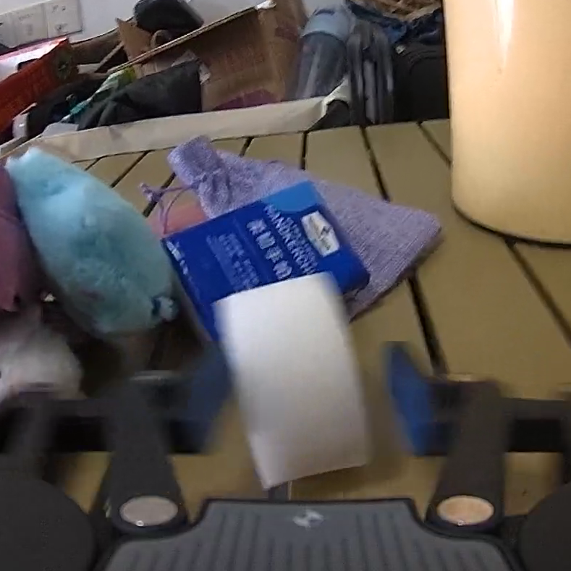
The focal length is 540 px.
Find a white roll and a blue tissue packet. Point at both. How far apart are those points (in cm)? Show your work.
White roll: pixel (302, 378), depth ~ 13.4 cm
Blue tissue packet: pixel (265, 262), depth ~ 22.2 cm
Gap across the image ~ 2.9 cm
Depth gap = 22.2 - 13.4 = 8.8 cm
Total distance = sqrt(gap across the image**2 + depth gap**2) = sqrt(2.9**2 + 8.8**2) = 9.3 cm
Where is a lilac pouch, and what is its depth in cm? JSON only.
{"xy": [367, 226], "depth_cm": 27.9}
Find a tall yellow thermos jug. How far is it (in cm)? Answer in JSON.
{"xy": [555, 9], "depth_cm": 22.9}
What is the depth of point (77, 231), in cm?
17.2
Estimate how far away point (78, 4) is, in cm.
105.1
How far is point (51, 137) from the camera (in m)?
0.633
